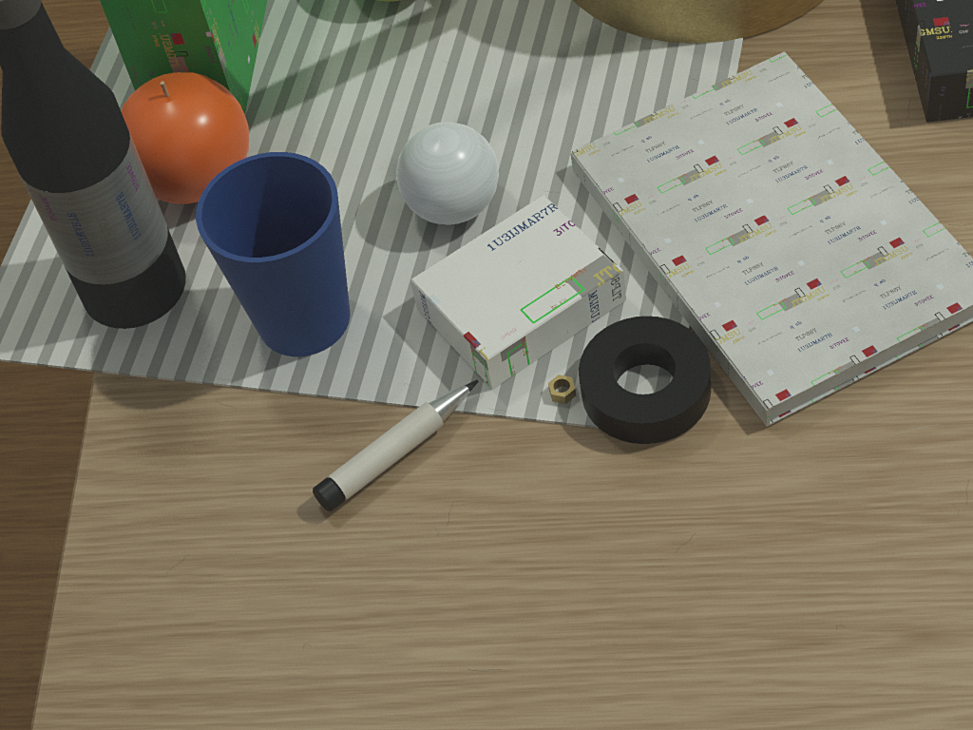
### Judging from the image, how far is the box @ (519, 290) from the marker @ (388, 449)?
11.1 cm

### Range to the box @ (519, 290)?
97.6 cm

### Range to the spot at (704, 152)?
103.1 cm

### How far off is the marker @ (388, 449) from whoever took this picture?
94.2 cm

### the camera and the ball @ (447, 173) more than 200 cm apart?
Nope

### Find out if the spot at (806, 72) is farther than 200 cm from the camera
Nope

### What is the distance between the camera and the book @ (780, 236)?
99.0 cm

### Is the spot at (45, 374) or the spot at (924, 21) the nearer one?
The spot at (924, 21)

